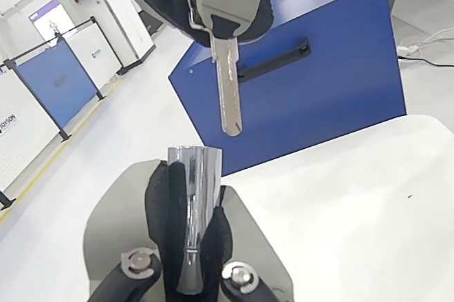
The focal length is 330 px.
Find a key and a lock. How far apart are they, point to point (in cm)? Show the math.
Key: at (228, 90), depth ≈ 12.6 cm
Lock: at (198, 171), depth ≈ 11.0 cm
Offset in the image plane ≈ 3.4 cm
Depth offset = 12.6 − 11.0 = 1.6 cm
Distance = √(offset in the image plane² + depth offset²) = √(3.4² + 1.6²) = 3.8 cm
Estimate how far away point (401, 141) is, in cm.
52.1
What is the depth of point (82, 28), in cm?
558.2
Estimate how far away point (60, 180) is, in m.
3.22
